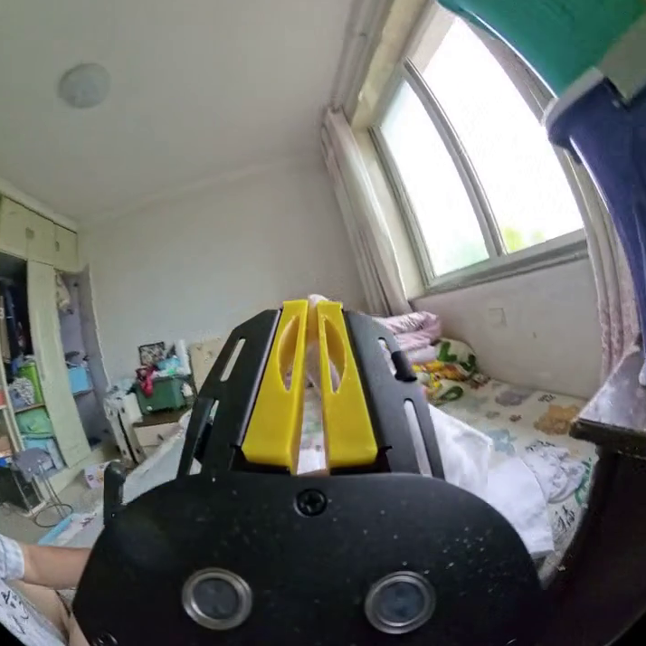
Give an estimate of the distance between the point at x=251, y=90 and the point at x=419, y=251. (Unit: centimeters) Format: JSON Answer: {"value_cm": 200.2}
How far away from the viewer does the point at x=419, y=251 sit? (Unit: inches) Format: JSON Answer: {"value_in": 79.7}
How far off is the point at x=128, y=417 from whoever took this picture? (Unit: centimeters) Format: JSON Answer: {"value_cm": 202.2}
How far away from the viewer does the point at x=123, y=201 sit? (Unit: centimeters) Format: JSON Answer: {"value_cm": 230.1}
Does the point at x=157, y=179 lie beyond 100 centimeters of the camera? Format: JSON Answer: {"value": true}
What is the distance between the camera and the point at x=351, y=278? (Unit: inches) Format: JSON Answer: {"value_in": 113.3}
